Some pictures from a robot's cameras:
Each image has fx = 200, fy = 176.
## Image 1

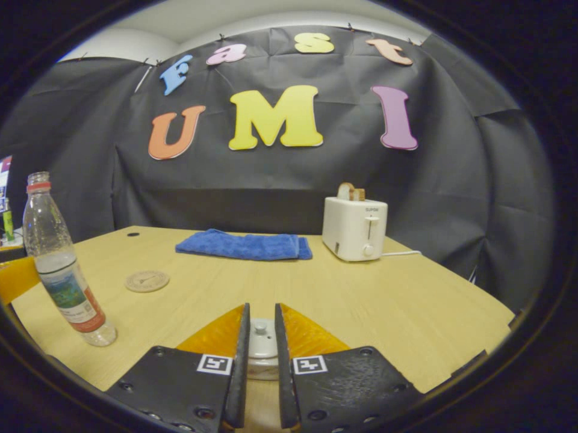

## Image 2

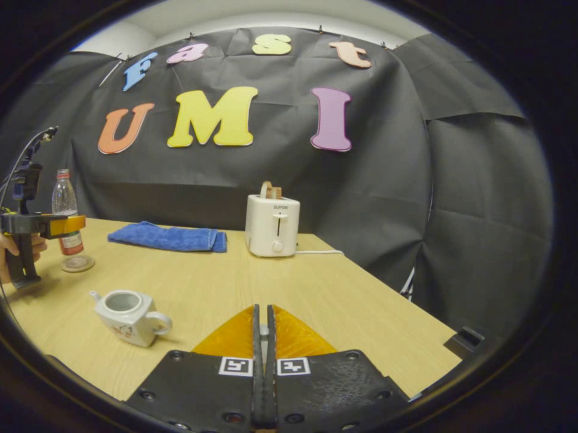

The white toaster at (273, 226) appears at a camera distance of 472 millimeters.
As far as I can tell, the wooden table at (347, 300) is 300 millimeters from the camera.
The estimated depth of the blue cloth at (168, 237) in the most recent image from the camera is 473 millimeters.
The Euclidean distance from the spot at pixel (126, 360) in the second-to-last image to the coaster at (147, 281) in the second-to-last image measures 204 millimeters.
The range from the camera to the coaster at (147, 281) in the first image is 268 millimeters.
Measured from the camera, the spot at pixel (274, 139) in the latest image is 629 millimeters away.
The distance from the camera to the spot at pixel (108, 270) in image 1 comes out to 274 millimeters.
